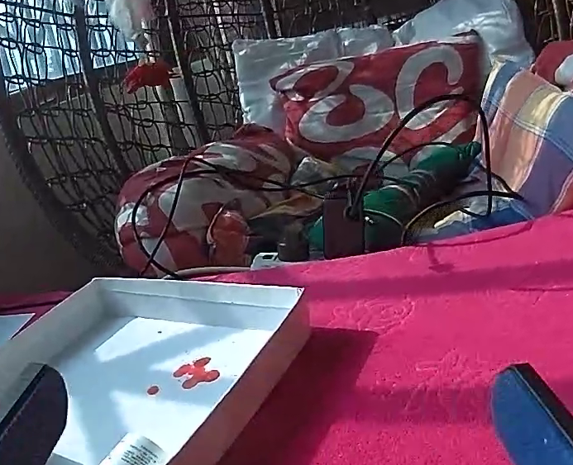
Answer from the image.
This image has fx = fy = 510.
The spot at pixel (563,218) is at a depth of 418 millimeters.
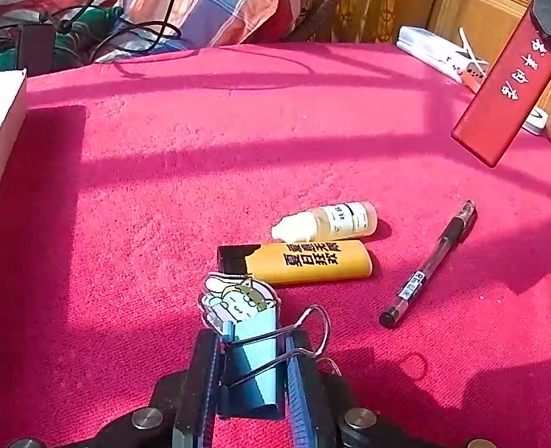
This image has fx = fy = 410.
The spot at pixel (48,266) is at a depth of 181 millimeters.
